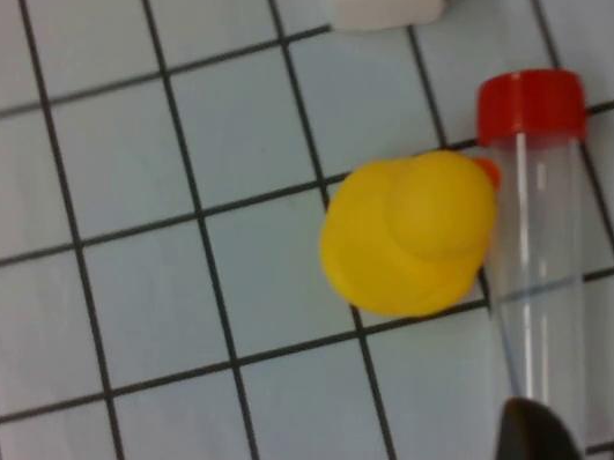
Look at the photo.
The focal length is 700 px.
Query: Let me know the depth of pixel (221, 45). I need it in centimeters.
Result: ~23.9 centimeters
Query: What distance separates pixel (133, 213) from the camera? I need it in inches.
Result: ~9.0 inches
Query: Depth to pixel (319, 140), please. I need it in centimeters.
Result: ~23.1 centimeters
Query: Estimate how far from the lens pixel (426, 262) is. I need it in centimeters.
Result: ~19.7 centimeters
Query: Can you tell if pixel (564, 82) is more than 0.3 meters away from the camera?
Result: No
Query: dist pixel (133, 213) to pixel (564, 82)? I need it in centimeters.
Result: ~14.3 centimeters
